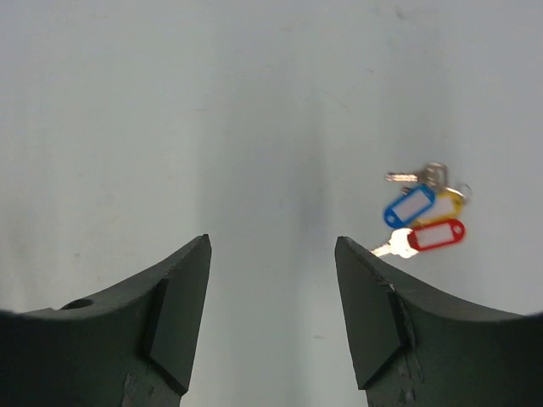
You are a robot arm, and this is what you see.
[request] To centre the blue-tagged key at (419, 199) in the frame, would a right or left pan of the camera help?
[reply] right
[request] Measured horizontally, which side edge of the photo is a longer distance from the red key at (436, 235): right or left?
[reply] left
[request] A hand reaching in from which edge of the photo is more likely to knock the red key at (436, 235), right or left?
[reply] right
